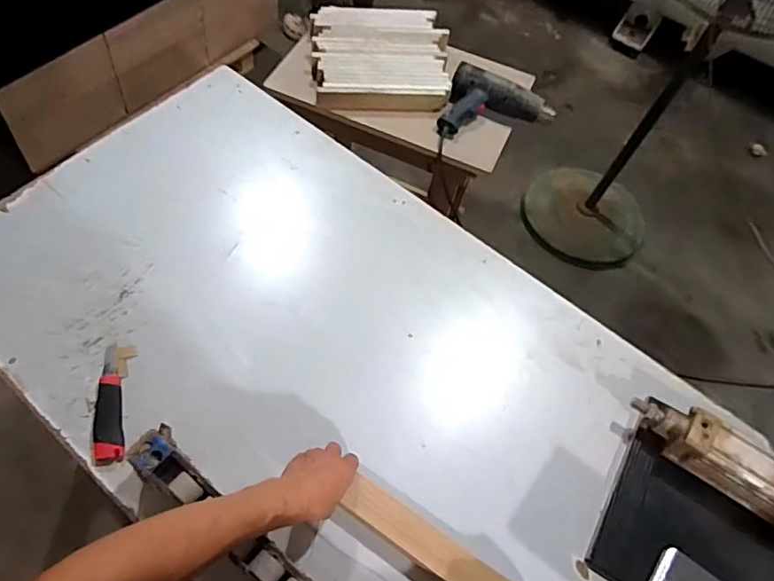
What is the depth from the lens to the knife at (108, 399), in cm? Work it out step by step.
Edges: (108, 348), (108, 465)
Actual size across the view: about 16.5 cm
Size in the image = 465 - 348 = 117 px
Focal length: about 530 px
Depth = focal length * actual size / size in the image = 530 * 16.5 / 117 = 74.7 cm
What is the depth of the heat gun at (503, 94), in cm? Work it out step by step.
Edges: (440, 115), (555, 114)
Actual size across the view: about 26.5 cm
Size in the image = sqrt((555 - 440)^2 + (115 - 114)^2) = 115 px
Depth = focal length * actual size / size in the image = 530 * 26.5 / 115 = 122.1 cm
